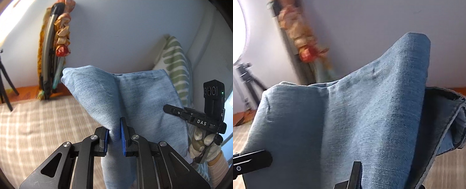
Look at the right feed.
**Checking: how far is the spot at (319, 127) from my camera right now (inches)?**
The camera is 7.5 in from the spot at (319, 127).

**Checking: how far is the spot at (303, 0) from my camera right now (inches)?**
The camera is 14.0 in from the spot at (303, 0).

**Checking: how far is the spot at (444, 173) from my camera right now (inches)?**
The camera is 9.4 in from the spot at (444, 173).

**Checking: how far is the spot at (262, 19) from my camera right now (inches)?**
The camera is 15.6 in from the spot at (262, 19).

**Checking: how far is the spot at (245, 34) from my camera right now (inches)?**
The camera is 16.3 in from the spot at (245, 34).

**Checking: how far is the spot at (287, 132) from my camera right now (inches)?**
The camera is 7.5 in from the spot at (287, 132).

